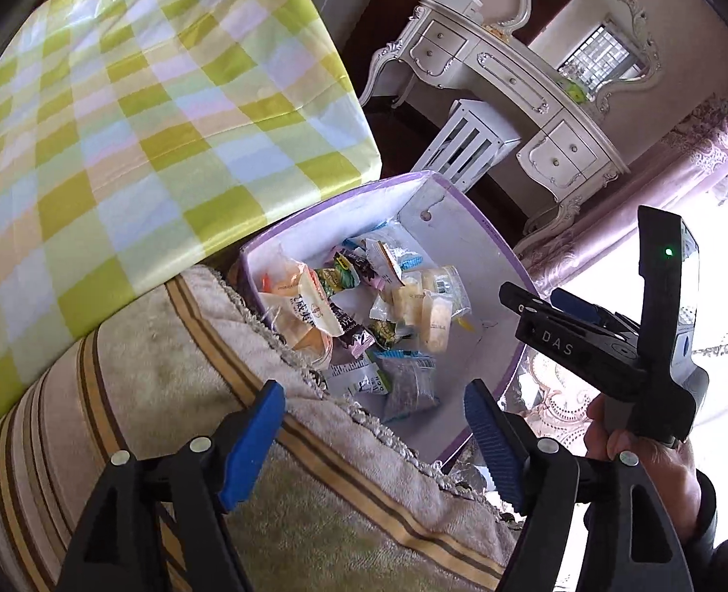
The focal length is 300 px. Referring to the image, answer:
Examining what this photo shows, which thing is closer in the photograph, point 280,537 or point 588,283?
point 280,537

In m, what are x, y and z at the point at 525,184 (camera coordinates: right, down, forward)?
(0.930, -0.660, 1.486)

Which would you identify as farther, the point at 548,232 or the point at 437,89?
the point at 437,89

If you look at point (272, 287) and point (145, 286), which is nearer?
point (145, 286)

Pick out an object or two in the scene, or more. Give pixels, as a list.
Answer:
- box [326,207]

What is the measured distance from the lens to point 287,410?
122 millimetres

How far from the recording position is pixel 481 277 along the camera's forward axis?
1.402 ft

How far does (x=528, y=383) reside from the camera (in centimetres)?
93.1

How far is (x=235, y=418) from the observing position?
0.276 feet

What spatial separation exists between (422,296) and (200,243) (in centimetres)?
25.8

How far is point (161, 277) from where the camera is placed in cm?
16.7

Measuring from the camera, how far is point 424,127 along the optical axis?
1.65 m

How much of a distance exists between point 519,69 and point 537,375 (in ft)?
3.97

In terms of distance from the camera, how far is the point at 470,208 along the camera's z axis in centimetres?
39.2

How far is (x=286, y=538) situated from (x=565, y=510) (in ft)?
0.28

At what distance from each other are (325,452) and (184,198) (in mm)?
200

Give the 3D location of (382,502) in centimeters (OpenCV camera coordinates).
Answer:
(0.6, 7.8, 9.5)

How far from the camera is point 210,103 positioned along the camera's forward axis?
0.24 meters
